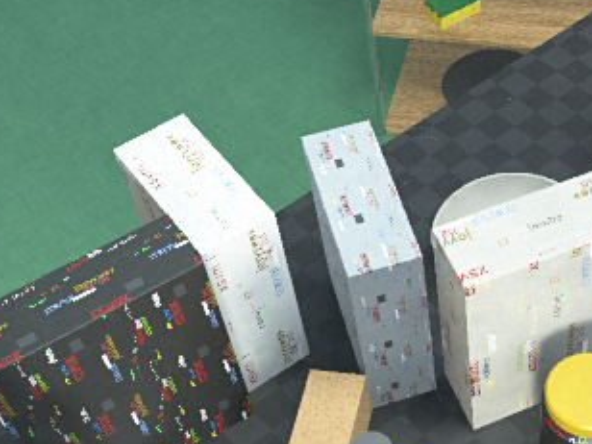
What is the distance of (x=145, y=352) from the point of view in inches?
34.98

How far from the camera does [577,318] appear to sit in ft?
2.94

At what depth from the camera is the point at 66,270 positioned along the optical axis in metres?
0.87

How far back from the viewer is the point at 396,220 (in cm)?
88.5

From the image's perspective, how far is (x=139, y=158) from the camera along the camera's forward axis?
0.96 meters

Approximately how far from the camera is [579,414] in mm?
831

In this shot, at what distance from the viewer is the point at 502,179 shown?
110.7 cm

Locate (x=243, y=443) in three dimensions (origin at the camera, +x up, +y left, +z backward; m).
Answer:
(-0.190, 0.044, -1.000)

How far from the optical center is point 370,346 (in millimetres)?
930

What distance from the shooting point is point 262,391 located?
103.1 cm
